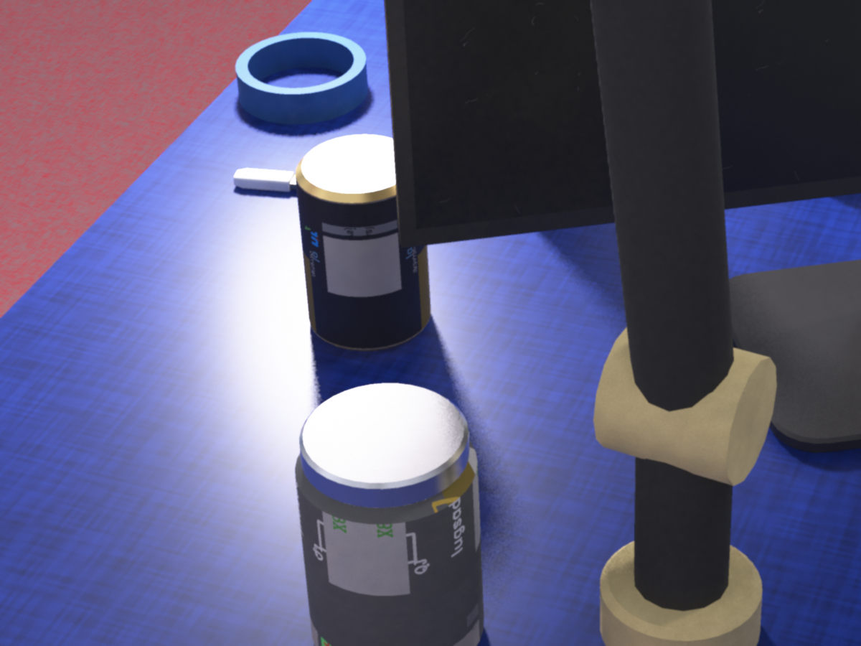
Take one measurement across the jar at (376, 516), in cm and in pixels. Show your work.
Real size ≈ 8.4 cm
Edge pixels: (299, 520), (479, 512)
Size in the image = √((479 − 299)² + (520 − 512)²) = 180 px
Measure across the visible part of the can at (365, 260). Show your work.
Real size ≈ 12.7 cm
Edge pixels: (353, 135), (374, 350)
Size in the image = √((374 − 353)² + (350 − 135)²) = 216 px
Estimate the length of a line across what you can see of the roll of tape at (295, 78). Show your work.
Real size ≈ 9.1 cm
Edge pixels: (238, 84), (366, 71)
Size in the image = √((366 − 238)² + (84 − 71)²) = 129 px
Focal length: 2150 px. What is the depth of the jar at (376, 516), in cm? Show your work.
Depth = focal length × real size / size in the image = 2150 × 8.4 / 180 = 100.3 cm
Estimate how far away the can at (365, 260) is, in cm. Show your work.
Depth = focal length × real size / size in the image = 2150 × 12.7 / 216 = 126.4 cm
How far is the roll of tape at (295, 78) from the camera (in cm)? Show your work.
Depth = focal length × real size / size in the image = 2150 × 9.1 / 129 = 151.7 cm
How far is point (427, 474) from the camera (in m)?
0.976
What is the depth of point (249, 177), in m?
1.429
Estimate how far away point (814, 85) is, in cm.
113.6
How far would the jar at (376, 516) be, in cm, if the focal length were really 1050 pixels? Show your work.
Depth = focal length × real size / size in the image = 1050 × 8.4 / 180 = 49.0 cm
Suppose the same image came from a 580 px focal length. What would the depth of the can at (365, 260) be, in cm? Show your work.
Depth = focal length × real size / size in the image = 580 × 12.7 / 216 = 34.1 cm
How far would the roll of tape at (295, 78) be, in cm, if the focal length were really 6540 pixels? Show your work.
Depth = focal length × real size / size in the image = 6540 × 9.1 / 129 = 461.3 cm
